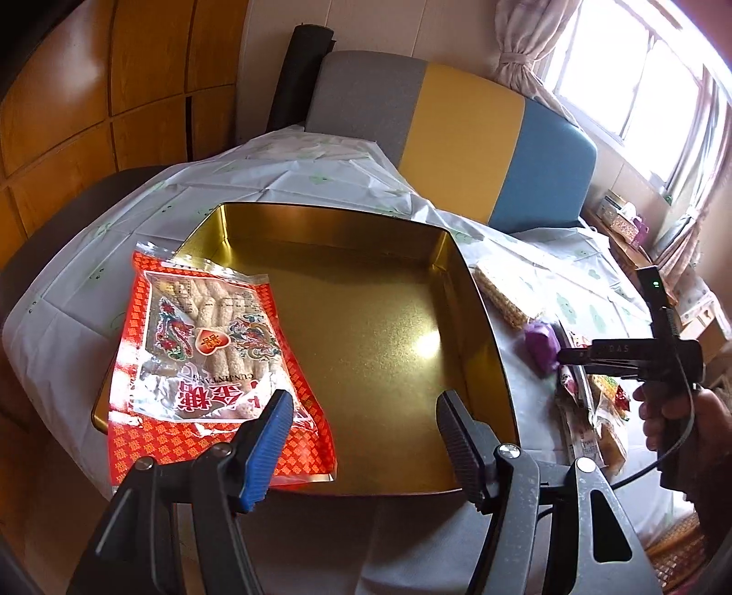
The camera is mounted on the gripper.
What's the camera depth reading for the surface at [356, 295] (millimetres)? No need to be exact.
~285 millimetres

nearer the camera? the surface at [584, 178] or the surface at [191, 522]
the surface at [191, 522]

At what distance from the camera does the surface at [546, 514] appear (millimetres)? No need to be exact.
~155 millimetres

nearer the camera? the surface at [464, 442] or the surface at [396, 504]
the surface at [464, 442]

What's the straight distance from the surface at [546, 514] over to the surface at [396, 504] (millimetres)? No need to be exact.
~136 millimetres

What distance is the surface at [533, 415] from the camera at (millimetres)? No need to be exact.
~226 millimetres

